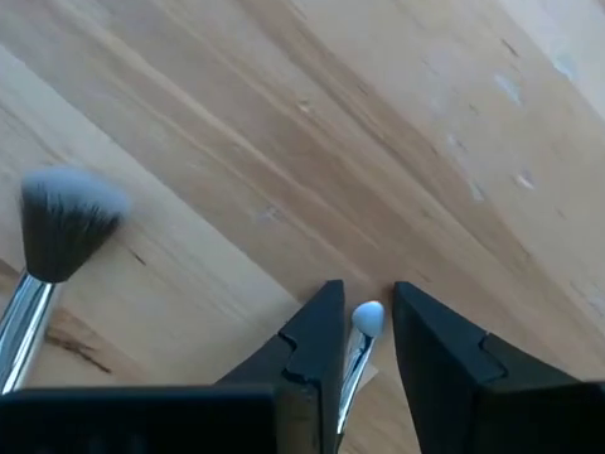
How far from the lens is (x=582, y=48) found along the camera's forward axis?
0.09 m

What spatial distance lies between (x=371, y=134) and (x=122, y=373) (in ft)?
0.31

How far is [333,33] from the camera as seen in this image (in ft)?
0.32

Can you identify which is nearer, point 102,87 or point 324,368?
point 324,368

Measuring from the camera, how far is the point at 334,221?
10.7 centimetres

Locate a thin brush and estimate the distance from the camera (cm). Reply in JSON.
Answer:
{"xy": [363, 331], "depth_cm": 11.1}

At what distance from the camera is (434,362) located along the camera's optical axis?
2.93 inches

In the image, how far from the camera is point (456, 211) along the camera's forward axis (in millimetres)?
104

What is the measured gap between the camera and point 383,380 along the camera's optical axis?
0.12 metres

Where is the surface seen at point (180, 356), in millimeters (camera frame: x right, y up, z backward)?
(-34, -36, -117)

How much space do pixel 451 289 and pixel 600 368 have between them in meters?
0.05

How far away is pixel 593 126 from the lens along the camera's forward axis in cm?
9.8

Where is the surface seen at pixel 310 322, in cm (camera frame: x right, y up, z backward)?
(0.2, -1.9, -8.0)

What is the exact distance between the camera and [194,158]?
0.10 m

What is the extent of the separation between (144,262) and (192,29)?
0.196 ft

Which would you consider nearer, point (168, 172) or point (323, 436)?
point (323, 436)

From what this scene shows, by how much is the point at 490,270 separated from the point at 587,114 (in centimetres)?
4.6
